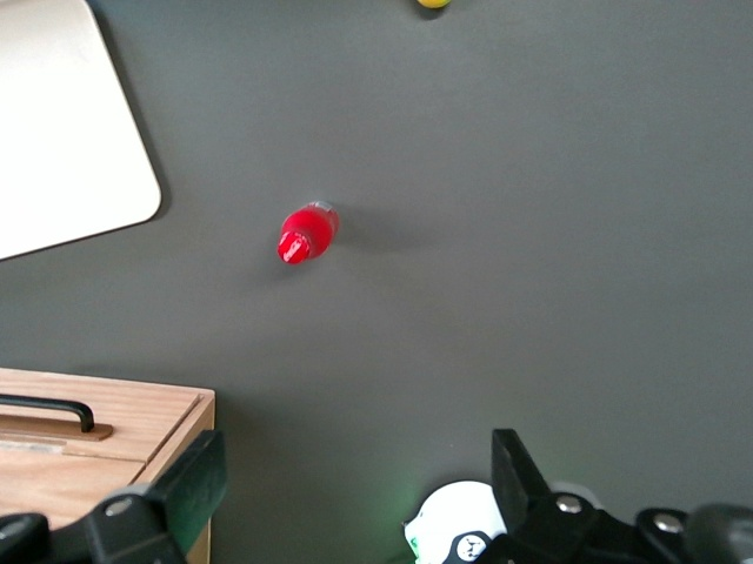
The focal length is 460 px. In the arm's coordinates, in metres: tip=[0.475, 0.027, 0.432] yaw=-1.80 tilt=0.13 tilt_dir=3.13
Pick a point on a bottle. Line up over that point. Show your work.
Bottle: pixel (310, 228)
Where the gripper would land: (365, 238)
Error right in the picture ≈ -0.054 m
Error up in the picture ≈ 0.029 m
Picture right, in the arm's axes = (cos(yaw), sin(yaw)) = (cos(-1.80), sin(-1.80)) = (-0.227, -0.974)
Picture up, in the arm's axes = (-sin(yaw), cos(yaw)) = (0.974, -0.227)
Move = error right × picture right + error up × picture up = -0.054 × (-0.227, -0.974) + 0.029 × (0.974, -0.227) = (0.041, 0.046) m
Target = tip + move = (0.475, 0.027) + (0.041, 0.046) = (0.516, 0.073) m
Distance to move = √(0.041² + 0.046²) = 0.062 m
Lined up before moving (within 0.02 m)? 0.062 ≥ 0.02, so no
